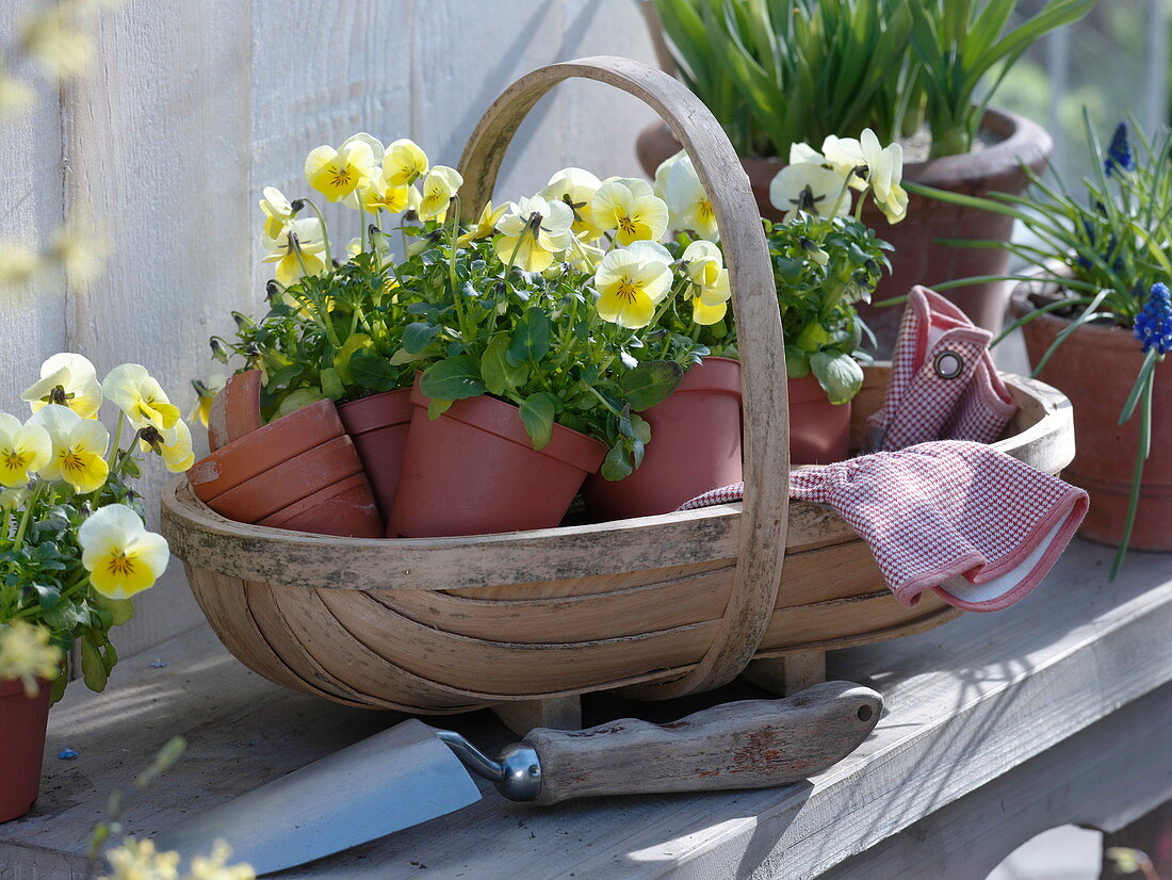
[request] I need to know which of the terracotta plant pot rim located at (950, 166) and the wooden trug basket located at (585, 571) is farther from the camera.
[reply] Probably the terracotta plant pot rim.
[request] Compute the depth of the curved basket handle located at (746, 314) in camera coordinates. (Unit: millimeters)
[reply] It's roughly 1005mm from the lens.
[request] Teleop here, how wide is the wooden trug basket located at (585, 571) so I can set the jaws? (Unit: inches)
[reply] The wooden trug basket located at (585, 571): about 11.5in.
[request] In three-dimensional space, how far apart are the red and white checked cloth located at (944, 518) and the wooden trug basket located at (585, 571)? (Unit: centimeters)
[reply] Roughly 19.9cm in a straight line.
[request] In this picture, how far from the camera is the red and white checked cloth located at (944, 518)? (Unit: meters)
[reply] It's roughly 1.065m from the lens.
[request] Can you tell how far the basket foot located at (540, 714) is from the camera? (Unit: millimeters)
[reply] Somewhere near 1065mm.
